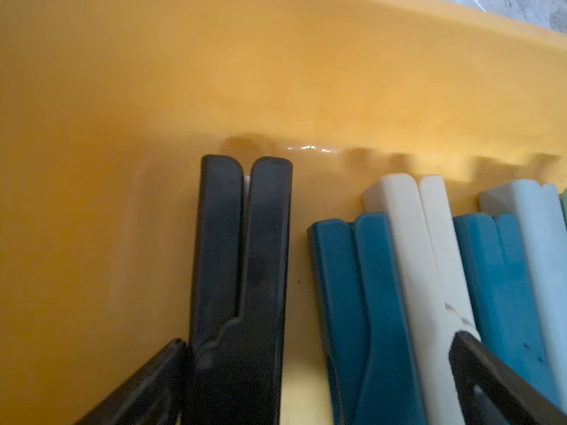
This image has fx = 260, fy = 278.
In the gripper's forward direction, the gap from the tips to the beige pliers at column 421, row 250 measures 1 in.
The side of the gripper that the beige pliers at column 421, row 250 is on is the right.
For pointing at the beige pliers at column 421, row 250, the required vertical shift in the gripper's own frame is up.
